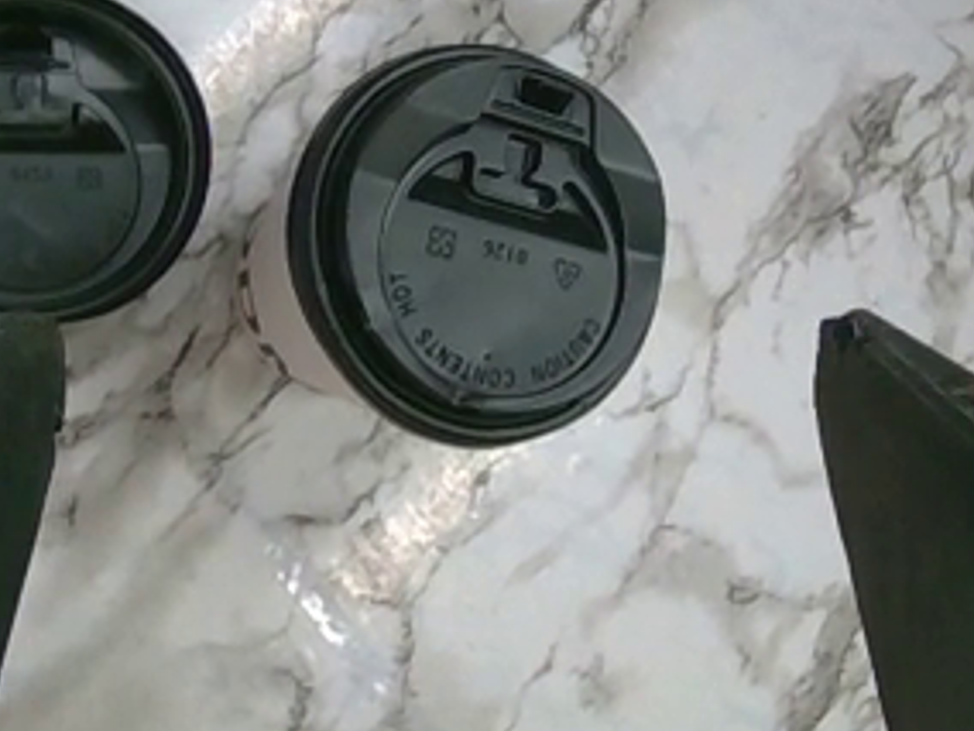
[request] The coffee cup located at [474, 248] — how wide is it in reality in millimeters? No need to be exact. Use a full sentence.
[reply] The breadth of the coffee cup located at [474, 248] is about 87 mm.
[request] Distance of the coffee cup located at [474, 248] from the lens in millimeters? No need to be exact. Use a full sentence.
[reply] The coffee cup located at [474, 248] has a depth from the camera of 289 mm.
